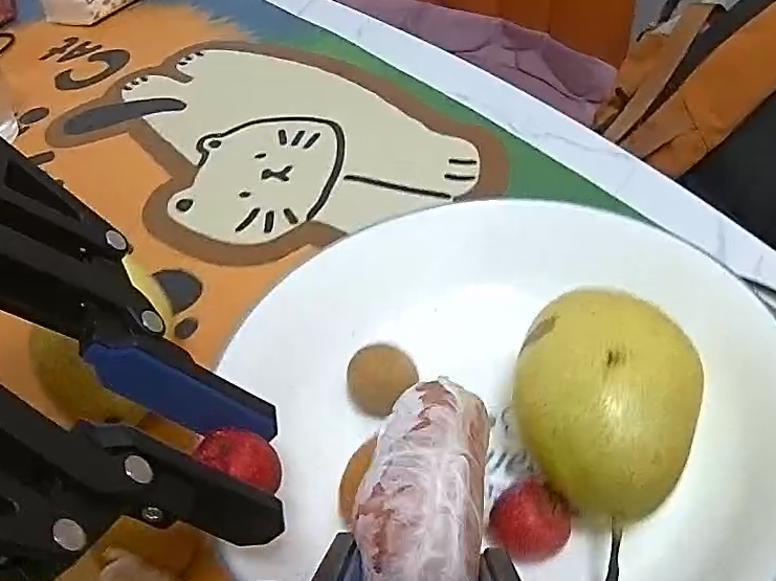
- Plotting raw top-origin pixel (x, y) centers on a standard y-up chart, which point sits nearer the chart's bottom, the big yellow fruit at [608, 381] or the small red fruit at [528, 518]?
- the big yellow fruit
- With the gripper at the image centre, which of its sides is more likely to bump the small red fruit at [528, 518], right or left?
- right
